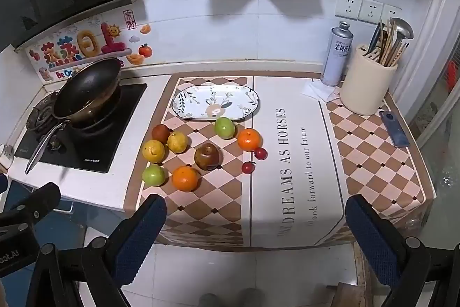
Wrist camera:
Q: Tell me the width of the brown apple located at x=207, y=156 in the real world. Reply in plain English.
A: Just about 64 mm.
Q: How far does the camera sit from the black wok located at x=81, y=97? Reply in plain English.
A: Depth: 637 mm.
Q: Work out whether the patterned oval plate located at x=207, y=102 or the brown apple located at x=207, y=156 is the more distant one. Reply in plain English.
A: The patterned oval plate is the farther one.
